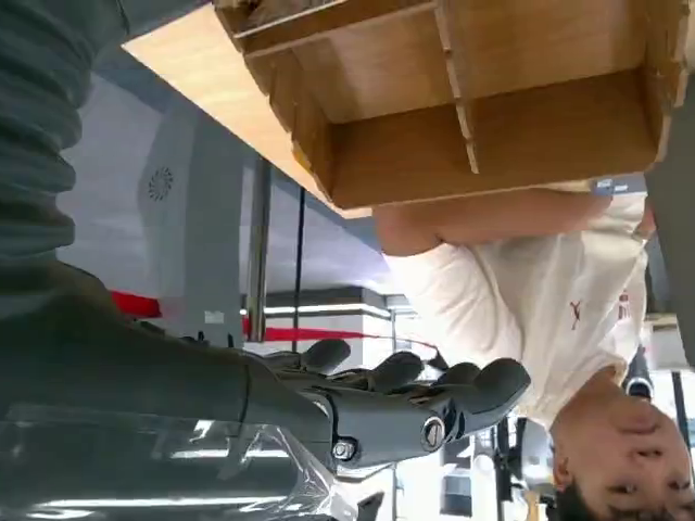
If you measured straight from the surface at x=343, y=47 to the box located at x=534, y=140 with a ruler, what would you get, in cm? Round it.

12 cm

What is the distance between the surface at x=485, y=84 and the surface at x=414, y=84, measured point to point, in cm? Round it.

4 cm

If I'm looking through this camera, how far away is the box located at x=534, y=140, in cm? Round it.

26 cm

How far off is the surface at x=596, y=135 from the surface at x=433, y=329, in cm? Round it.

43 cm

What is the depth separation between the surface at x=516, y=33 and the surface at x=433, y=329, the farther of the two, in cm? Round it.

40 cm

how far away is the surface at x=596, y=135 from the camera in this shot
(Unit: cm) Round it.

25 cm

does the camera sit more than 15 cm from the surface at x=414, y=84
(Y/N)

Y

